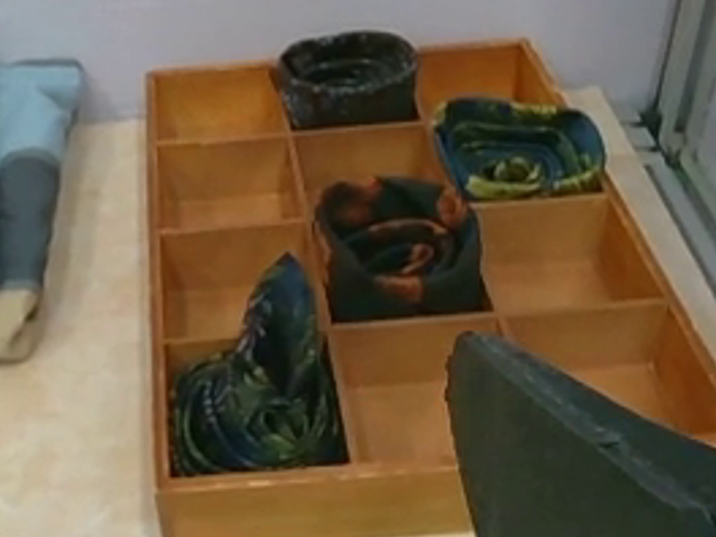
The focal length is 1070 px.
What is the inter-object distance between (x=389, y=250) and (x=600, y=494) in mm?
459

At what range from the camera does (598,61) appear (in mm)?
780

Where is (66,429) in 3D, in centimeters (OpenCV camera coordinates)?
(-15.0, 8.4, 53.8)

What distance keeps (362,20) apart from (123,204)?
20.9 cm

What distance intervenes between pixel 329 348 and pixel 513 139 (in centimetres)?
19.7

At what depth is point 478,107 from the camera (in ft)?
2.079

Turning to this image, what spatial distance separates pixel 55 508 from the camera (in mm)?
503

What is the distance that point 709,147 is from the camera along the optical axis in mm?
752

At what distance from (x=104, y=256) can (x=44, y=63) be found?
0.171 meters

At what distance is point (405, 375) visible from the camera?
0.552m

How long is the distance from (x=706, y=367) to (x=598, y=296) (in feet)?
0.306

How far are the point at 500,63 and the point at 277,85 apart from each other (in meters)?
0.158

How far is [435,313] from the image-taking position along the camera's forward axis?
1.778 ft

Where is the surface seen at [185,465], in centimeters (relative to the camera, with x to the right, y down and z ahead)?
(-7.8, 8.8, 47.6)

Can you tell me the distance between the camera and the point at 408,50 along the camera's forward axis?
2.233ft

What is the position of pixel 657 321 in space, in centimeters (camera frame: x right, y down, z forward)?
(14.5, 2.5, 56.0)

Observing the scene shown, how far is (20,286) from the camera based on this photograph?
0.566 meters

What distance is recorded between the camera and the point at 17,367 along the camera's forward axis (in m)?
0.568
